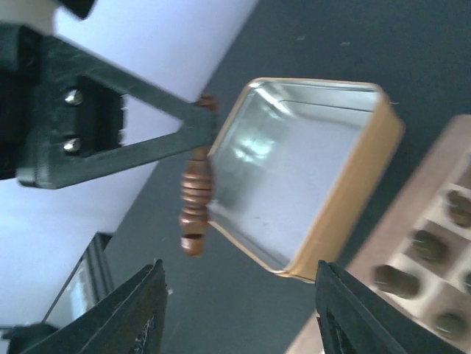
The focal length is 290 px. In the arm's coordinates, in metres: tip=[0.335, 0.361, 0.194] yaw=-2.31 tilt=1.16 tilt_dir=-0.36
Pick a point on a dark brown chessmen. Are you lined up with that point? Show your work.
Dark brown chessmen: pixel (391, 280)
Where the gripper would land if it went straight down: (401, 322)
Error right in the picture ≈ 0.019 m, after correcting for the viewing angle (in raw pixels, the point is left of the landing spot)
Error up in the picture ≈ 0.015 m
Picture right, in the arm's axes = (cos(yaw), sin(yaw)) = (cos(-2.31), sin(-2.31)) = (-0.674, -0.739)
Picture up, in the arm's axes = (-sin(yaw), cos(yaw)) = (0.739, -0.674)
Move = error right × picture right + error up × picture up = 0.019 × (-0.674, -0.739) + 0.015 × (0.739, -0.674) = (-0.002, -0.024) m
Target = tip + move = (0.335, 0.361) + (-0.002, -0.024) = (0.333, 0.337) m
Length of the move = √((-0.002)² + (-0.024)²) = 0.024 m
Lined up (within 0.02 m)? 0.024 ≥ 0.02, so no
